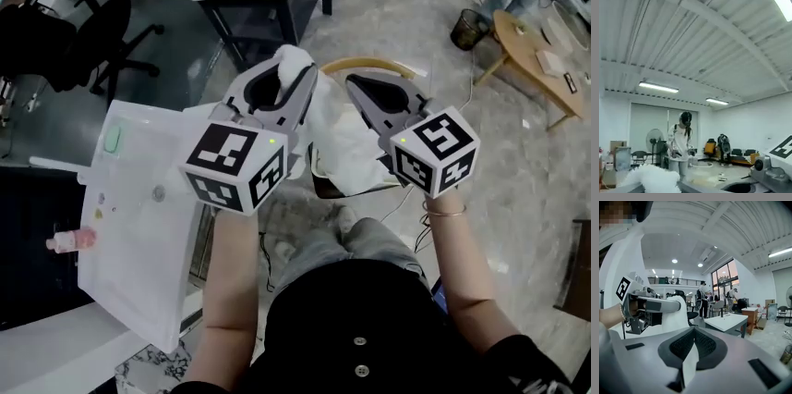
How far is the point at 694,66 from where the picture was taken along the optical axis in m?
3.12

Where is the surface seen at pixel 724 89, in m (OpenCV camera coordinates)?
(1.106, -0.263, 4.696)

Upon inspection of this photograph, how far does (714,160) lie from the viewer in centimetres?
516.6

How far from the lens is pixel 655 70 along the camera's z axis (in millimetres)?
3039

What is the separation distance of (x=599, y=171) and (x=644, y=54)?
2519 millimetres

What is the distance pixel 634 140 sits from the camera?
3.73 meters

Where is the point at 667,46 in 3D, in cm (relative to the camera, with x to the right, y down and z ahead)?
(-51.9, -104.0, 232.6)

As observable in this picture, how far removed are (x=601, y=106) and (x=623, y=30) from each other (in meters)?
3.09

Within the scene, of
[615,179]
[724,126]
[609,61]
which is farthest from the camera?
[724,126]

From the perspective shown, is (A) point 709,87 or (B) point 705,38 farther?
(A) point 709,87

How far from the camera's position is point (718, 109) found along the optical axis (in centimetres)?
650.3

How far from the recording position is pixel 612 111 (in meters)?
3.54

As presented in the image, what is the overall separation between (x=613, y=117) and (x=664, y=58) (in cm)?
289.6

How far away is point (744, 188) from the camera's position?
149 millimetres

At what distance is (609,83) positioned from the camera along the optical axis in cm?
322.7

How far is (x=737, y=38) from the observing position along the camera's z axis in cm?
207.6

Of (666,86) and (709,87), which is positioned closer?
(666,86)

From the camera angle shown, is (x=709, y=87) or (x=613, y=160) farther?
(x=709, y=87)

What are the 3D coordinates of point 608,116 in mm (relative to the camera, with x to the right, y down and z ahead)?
(-3116, 581, 3387)

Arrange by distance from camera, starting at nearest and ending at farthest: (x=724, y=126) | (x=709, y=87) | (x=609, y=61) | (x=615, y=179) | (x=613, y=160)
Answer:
(x=615, y=179) → (x=609, y=61) → (x=613, y=160) → (x=709, y=87) → (x=724, y=126)

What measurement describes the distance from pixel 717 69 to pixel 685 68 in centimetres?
86.1

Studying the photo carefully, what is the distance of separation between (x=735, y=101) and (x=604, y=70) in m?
5.23

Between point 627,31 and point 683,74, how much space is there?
1.95 metres
